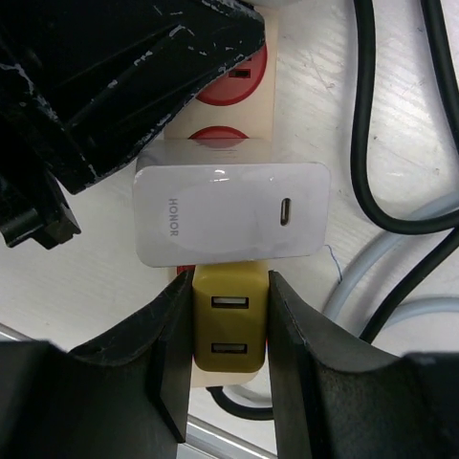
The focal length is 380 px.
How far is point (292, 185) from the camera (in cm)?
11.0
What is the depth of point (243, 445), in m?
0.241
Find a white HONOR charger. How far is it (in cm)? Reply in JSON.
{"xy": [230, 225], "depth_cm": 11.3}
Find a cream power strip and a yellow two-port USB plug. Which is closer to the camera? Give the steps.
Cream power strip: pixel (269, 106), depth ≈ 15.1 cm
Yellow two-port USB plug: pixel (228, 330), depth ≈ 12.8 cm
Comparison: 12.8 < 15.1
Closer to the camera: yellow two-port USB plug
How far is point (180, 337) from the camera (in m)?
0.112
